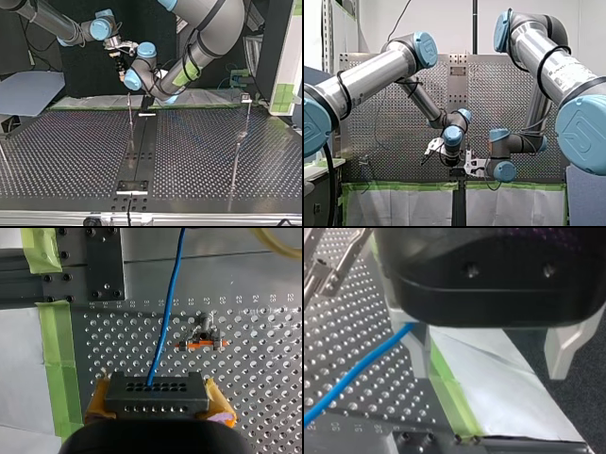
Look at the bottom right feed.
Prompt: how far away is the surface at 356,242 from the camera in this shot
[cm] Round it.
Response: I'd estimate 21 centimeters.

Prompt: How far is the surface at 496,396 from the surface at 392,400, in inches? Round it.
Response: Around 8 inches.

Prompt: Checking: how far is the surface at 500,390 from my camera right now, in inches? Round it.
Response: It's roughly 21 inches from the lens.

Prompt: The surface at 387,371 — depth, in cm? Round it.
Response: About 38 centimeters.

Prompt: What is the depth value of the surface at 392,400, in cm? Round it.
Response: 35 centimeters.

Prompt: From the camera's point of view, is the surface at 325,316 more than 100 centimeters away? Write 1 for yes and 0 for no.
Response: 0

